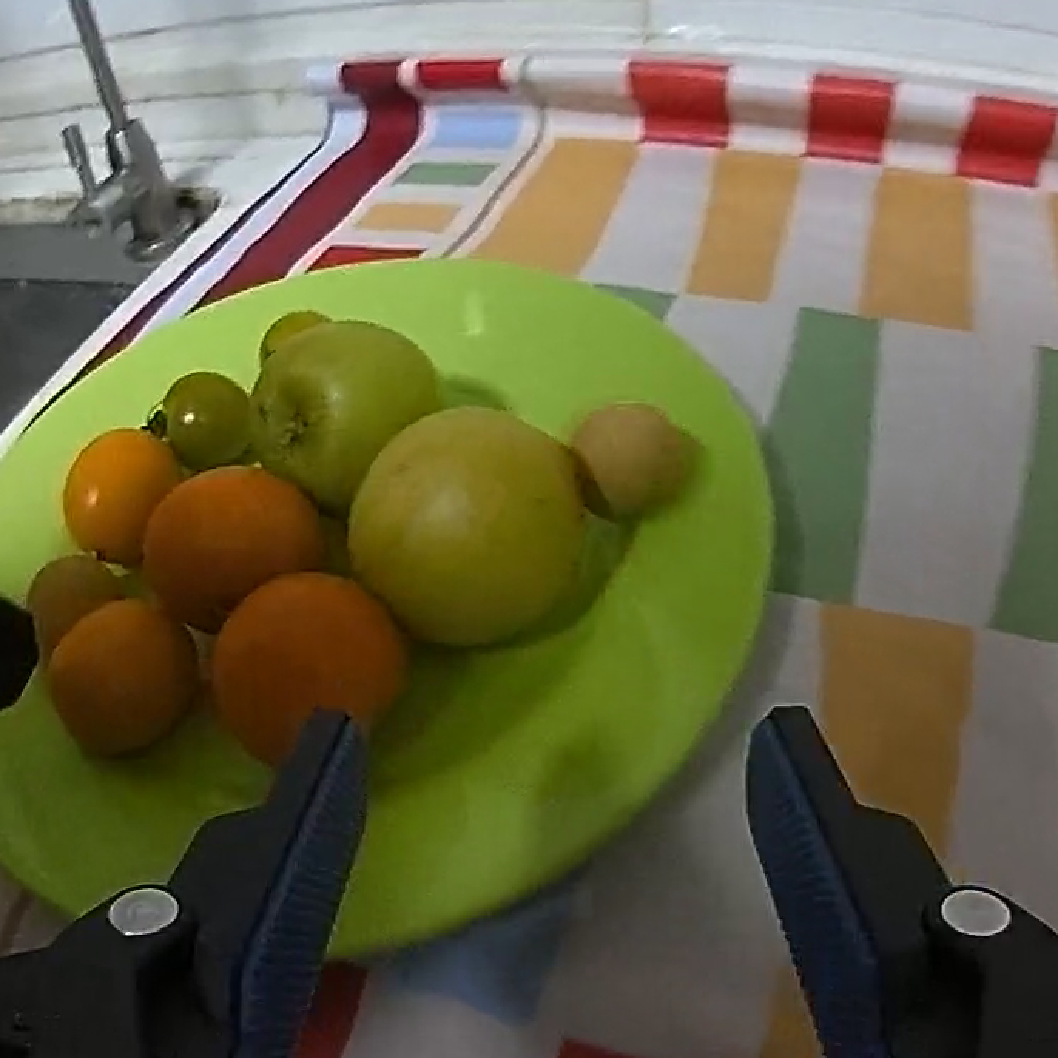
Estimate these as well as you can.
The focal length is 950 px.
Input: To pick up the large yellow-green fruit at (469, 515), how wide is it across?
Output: 4.8 cm
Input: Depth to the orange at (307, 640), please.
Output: 17.4 cm
